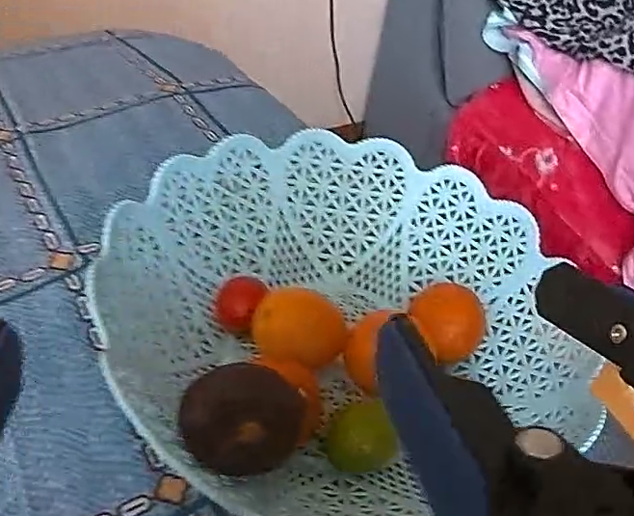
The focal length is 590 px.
So how far away from us is the spot at pixel (619,18) in this picture, in centimeters?
The distance between the lens and the spot at pixel (619,18) is 114.0 cm.
So how far away from us is the spot at pixel (522,335) in this picture, in centimeters?
The distance between the lens and the spot at pixel (522,335) is 27.2 cm.
So how far away from us is the spot at pixel (303,355) in this picture, in centimeters?
The distance between the lens and the spot at pixel (303,355) is 23.6 cm.
So how far away from us is the spot at pixel (298,228) in this picture, in centimeters?
The distance between the lens and the spot at pixel (298,228) is 30.8 cm.
So how far away from us is the spot at pixel (58,185) in this picture, in centimeters?
The distance between the lens and the spot at pixel (58,185) is 31.3 cm.
